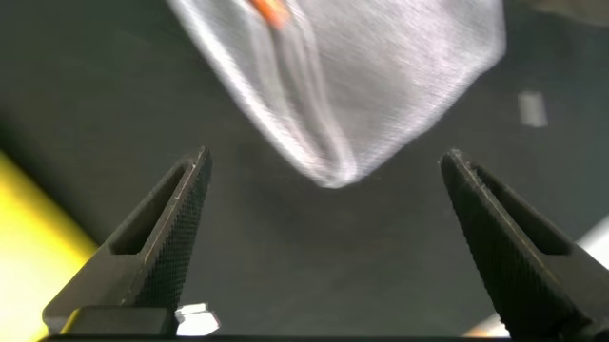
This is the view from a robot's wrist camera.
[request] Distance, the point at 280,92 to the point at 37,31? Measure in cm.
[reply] approximately 12.2 centimeters
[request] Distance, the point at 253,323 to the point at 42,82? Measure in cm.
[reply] approximately 18.7 centimeters
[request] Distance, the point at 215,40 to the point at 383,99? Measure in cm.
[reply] approximately 11.2 centimeters
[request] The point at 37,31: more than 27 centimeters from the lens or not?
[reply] no
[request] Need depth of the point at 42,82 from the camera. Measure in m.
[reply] approximately 0.150 meters
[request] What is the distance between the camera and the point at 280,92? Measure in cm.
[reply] approximately 18.3 centimeters
